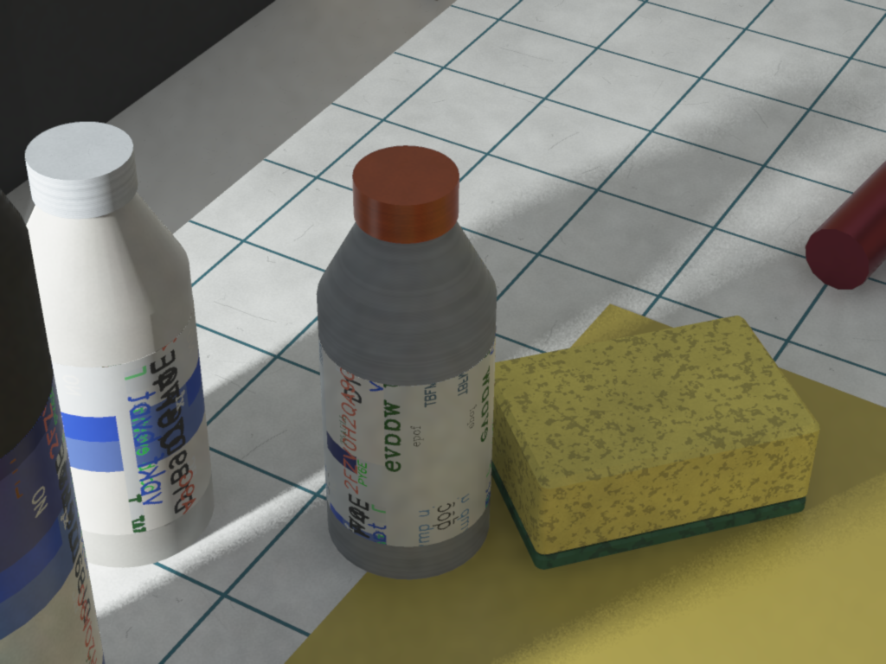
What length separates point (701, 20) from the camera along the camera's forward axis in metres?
0.837

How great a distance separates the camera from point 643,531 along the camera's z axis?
0.559 metres

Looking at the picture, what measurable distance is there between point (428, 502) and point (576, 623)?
2.36 inches

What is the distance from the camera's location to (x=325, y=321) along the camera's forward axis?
0.505 meters

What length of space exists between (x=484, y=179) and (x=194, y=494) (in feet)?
0.757

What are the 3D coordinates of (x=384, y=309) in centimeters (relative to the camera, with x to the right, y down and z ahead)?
(-1.6, -0.6, 49.2)

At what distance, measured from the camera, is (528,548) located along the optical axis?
22.09 inches

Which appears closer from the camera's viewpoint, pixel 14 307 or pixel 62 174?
pixel 14 307

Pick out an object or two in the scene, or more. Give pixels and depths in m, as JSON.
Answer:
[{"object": "sponge", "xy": [647, 441], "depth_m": 0.547}]

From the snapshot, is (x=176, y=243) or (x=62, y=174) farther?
(x=176, y=243)

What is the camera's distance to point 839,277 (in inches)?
26.38

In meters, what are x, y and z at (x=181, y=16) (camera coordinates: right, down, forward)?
(-0.373, -0.449, 2.483)

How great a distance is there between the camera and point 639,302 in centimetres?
66.7

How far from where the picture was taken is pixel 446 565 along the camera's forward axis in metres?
0.554

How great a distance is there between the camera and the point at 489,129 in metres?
0.761

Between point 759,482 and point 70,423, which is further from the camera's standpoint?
point 759,482

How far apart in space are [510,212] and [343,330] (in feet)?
0.741

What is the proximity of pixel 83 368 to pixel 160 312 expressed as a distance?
0.028 m
